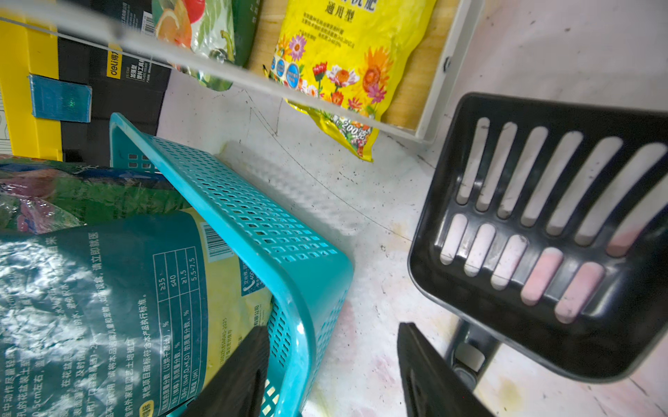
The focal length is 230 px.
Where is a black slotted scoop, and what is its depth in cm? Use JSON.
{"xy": [542, 231], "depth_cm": 12.9}
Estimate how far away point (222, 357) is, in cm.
23.4
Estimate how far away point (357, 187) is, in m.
0.204
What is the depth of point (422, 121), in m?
0.134
